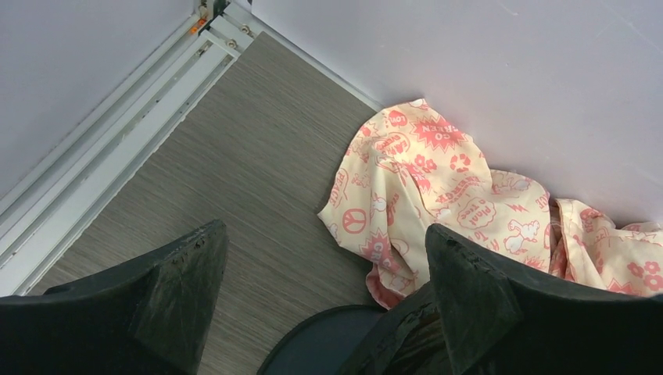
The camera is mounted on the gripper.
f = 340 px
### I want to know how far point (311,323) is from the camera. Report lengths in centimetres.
34.8 centimetres

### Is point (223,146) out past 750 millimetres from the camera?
No

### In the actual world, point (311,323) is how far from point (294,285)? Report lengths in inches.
1.6 inches

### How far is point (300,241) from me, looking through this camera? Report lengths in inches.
14.5 inches

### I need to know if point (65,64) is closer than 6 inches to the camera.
No

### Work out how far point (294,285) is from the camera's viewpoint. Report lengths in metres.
0.355 metres

